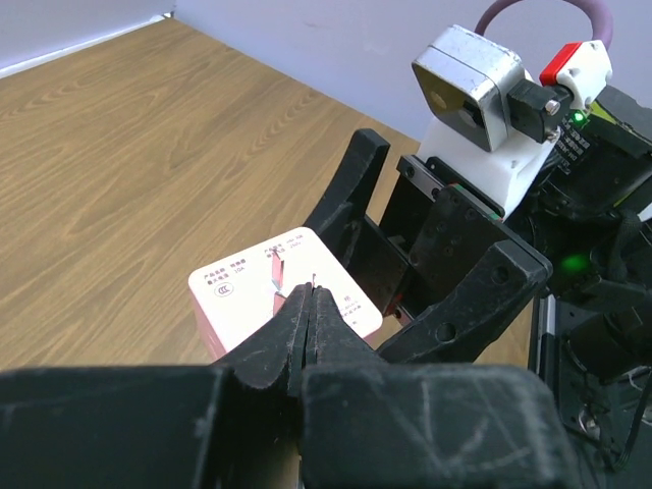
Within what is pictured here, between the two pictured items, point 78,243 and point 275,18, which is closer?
point 78,243

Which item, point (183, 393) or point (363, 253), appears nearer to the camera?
point (183, 393)

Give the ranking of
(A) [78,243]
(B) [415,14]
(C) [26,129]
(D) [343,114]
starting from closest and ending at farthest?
(A) [78,243]
(C) [26,129]
(B) [415,14]
(D) [343,114]

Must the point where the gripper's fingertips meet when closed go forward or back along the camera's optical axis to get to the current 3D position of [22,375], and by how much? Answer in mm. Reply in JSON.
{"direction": "back", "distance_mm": 116}

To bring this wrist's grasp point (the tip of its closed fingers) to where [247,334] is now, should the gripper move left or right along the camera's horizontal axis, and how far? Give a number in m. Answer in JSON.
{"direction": "left", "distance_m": 0.024}

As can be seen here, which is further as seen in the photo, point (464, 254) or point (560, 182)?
point (560, 182)

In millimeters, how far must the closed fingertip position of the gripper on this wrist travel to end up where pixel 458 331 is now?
63

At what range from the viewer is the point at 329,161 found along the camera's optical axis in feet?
1.81

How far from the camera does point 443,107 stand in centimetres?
17.2

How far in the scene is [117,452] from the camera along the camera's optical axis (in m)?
0.03

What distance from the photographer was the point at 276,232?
0.45 m

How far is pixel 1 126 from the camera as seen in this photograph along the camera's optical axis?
1.415 feet

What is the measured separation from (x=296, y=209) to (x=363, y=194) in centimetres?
27.2

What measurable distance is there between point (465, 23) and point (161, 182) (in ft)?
1.51

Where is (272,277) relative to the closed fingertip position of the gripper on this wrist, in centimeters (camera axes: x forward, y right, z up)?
(1.3, -1.7, 0.5)

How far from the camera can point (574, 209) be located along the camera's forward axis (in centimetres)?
20.6

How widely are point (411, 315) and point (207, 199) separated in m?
0.30

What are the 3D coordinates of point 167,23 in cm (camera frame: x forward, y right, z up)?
(66.5, -27.2, 38.2)

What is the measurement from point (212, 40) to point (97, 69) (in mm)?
210

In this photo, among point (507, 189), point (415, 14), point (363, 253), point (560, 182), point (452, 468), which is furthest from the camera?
point (415, 14)

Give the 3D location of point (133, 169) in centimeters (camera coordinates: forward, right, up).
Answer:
(44.5, -21.9, 9.1)

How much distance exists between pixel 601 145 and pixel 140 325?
1.140 feet

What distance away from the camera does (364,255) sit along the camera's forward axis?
24.0cm

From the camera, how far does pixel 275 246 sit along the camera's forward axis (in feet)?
0.57

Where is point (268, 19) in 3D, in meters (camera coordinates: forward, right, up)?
(0.657, -0.101, 0.383)

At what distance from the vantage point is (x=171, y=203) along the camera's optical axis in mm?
430
